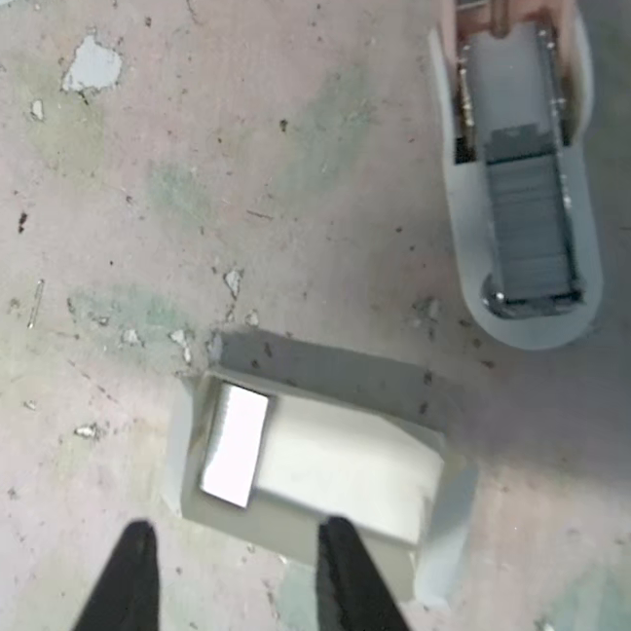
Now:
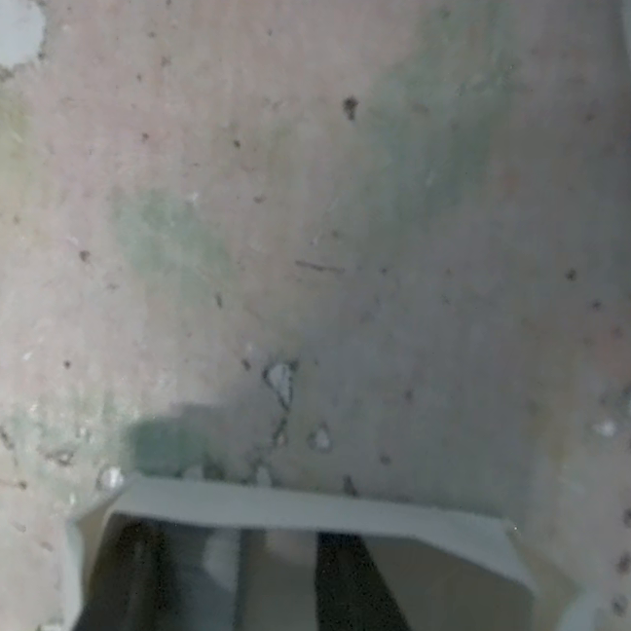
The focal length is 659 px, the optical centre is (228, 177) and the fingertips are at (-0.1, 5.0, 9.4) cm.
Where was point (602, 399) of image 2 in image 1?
[414, 305]
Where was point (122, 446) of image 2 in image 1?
[138, 316]
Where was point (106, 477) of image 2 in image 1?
[126, 334]
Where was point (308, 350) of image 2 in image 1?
[249, 263]
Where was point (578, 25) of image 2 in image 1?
[408, 89]
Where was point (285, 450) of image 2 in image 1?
[232, 324]
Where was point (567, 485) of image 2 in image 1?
[392, 356]
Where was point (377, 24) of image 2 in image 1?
[301, 80]
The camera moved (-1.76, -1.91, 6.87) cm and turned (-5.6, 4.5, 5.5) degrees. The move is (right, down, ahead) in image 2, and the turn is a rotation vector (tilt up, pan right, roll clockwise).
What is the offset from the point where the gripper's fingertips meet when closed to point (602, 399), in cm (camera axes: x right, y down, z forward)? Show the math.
Match in image 1: (414, 305)
Lens distortion: small
With the camera's turn undone = (414, 305) rotated by (5.6, -4.5, -5.5) degrees = (365, 222)
Disparity in x = 365 - 602 = -237 px
Pixels from centre = 365 - 228 = 137 px
Depth = (focal length · move right - pixels from centre · move ahead) / disparity = (659 · (-1.76) - 137 · 6.87) / (-237) = (-1159.84 - 941.19) / (-237) = -2101.03 / (-237) = 8.9 cm
Right of the camera ≈ 5.0 cm
Down from the camera ≈ 2.8 cm
Offset = (right, down, depth) - fingertips = (5.0, 2.8, 8.9) - (-0.1, 5.0, 9.4) = (5.1, -2.2, -0.5) cm
If I closed now, would that point be between the fingertips? no
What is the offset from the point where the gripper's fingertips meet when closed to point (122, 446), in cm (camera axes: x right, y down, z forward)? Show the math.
Match in image 1: (138, 316)
Lens distortion: small
With the camera's turn undone = (138, 316) rotated by (5.6, -4.5, -5.5) degrees = (97, 262)
Disparity in y = 262 - 446 = -184 px
Pixels from centre = 262 - 177 = 85 px
Depth = (focal length · move down - pixels from centre · move ahead) / disparity = (659 · (-1.91) - 85 · 6.87) / (-184) = (-1258.69 - 583.95) / (-184) = -1842.64 / (-184) = 10.0 cm
Right of the camera ≈ -1.6 cm
Down from the camera ≈ 3.8 cm
Offset = (right, down, depth) - fingertips = (-1.6, 3.8, 10.0) - (-0.1, 5.0, 9.4) = (-1.5, -1.2, 0.6) cm
If I closed now, would that point be between the fingertips? maybe
